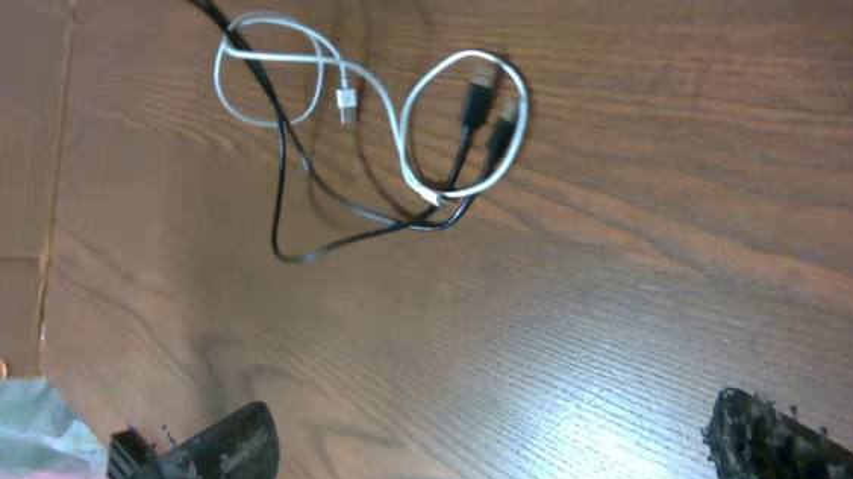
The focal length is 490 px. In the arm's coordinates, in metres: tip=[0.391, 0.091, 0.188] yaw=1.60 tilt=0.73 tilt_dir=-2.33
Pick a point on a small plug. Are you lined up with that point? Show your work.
Small plug: at (344, 93)
Spot straight below the gripper: (681, 358)
Gap right in the image ≈ -0.253 m
Gap up in the image ≈ 0.199 m
Image right, in the arm's axes = (cos(yaw), sin(yaw)) = (cos(1.60), sin(1.60)) = (-0.029, 1.000)
Image up, in the arm's axes = (-sin(yaw), cos(yaw)) = (-1.000, -0.029)
Move = gap right × image right + gap up × image up = -0.253 × (-0.029, 1.000) + 0.199 × (-1.000, -0.029) = (-0.192, -0.259) m
Target = tip + move = (0.391, 0.091) + (-0.192, -0.259) = (0.199, -0.168) m
Length of the move = √((-0.192)² + (-0.259)²) = 0.322 m
Lined up (within 0.02 m)? 0.322 ≥ 0.02, so no
